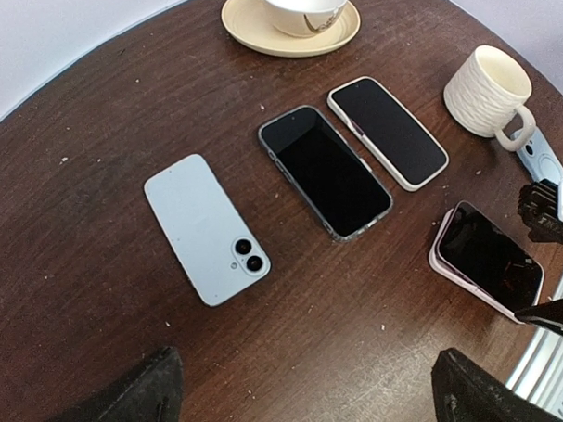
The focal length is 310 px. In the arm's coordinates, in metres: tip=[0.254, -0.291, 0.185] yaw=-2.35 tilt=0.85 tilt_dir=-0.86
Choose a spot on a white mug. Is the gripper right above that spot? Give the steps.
White mug: pixel (487, 88)
Where the gripper would land: (288, 353)
Gap right in the picture ≈ 0.217 m
Gap up in the picture ≈ 0.265 m
Picture right, in the arm's axes = (cos(yaw), sin(yaw)) = (cos(-2.35), sin(-2.35)) = (-0.703, -0.711)
Picture up, in the arm's axes = (-sin(yaw), cos(yaw)) = (0.711, -0.703)
Move = gap right × picture right + gap up × picture up = 0.217 × (-0.703, -0.711) + 0.265 × (0.711, -0.703) = (0.036, -0.341) m
Goal = tip + move = (0.254, -0.291) + (0.036, -0.341) = (0.290, -0.632) m
Distance to move = √(0.036² + (-0.341)²) = 0.343 m
Lined up (within 0.02 m)? 0.343 ≥ 0.02, so no
